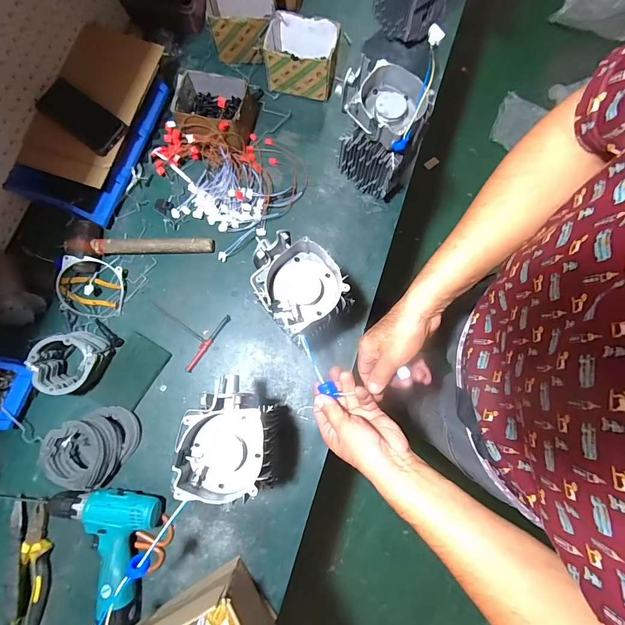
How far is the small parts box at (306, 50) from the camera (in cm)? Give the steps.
Opposite edges: (306, 17), (292, 95)
Physical span across the line of sight ≈ 17.2 cm
Span in pixels = √((306 - 292)² + (95 - 17)²) = 79 px
Focal length ≈ 340 px
Distance = focal length × physical span / span in pixels = 340 × 17.2 / 79 = 74.0 cm
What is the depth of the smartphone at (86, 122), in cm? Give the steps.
Opposite edges: (45, 91), (117, 143)
Physical span across the line of sight ≈ 16.3 cm
Span in pixels = √((117 - 45)² + (143 - 91)²) = 89 px
Distance = focal length × physical span / span in pixels = 340 × 16.3 / 89 = 62.3 cm
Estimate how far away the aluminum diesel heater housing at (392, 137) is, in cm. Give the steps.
Opposite edges: (385, 59), (376, 199)
Physical span across the line of sight ≈ 26.4 cm
Span in pixels = √((385 - 376)² + (199 - 59)²) = 140 px
Distance = focal length × physical span / span in pixels = 340 × 26.4 / 140 = 64.1 cm
